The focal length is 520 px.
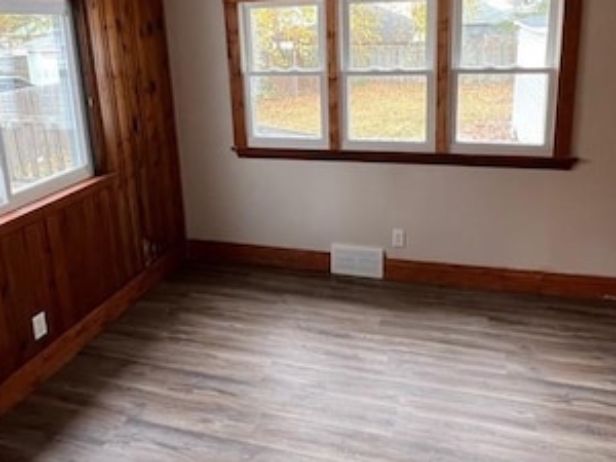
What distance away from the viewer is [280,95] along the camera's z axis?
11.2 ft

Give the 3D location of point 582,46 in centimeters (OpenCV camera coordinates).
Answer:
(152, -104, 279)

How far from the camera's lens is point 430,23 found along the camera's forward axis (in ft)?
9.73

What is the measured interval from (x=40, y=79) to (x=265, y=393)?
78.0 inches

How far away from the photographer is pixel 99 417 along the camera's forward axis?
2534mm

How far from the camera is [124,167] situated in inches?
128

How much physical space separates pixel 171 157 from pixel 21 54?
1376mm

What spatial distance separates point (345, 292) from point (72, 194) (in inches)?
70.3

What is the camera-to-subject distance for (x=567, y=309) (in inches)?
128

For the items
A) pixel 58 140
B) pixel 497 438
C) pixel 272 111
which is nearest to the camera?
pixel 497 438

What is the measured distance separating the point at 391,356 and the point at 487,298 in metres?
0.88

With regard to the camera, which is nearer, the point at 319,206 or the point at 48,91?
the point at 48,91

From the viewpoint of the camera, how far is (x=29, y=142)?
2638mm

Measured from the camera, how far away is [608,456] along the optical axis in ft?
7.39

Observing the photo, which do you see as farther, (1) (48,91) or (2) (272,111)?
(2) (272,111)

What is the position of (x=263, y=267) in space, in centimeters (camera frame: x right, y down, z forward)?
(-33, 23, 392)

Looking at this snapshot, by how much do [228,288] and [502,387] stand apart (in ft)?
5.92

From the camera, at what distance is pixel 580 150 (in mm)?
3028

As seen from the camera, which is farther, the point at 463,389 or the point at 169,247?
the point at 169,247

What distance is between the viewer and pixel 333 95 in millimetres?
3279

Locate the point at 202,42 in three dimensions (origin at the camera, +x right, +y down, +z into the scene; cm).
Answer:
(-73, -132, 341)

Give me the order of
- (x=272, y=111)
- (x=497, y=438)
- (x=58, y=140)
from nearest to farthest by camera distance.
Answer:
(x=497, y=438) < (x=58, y=140) < (x=272, y=111)

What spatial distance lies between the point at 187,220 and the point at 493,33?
2512mm
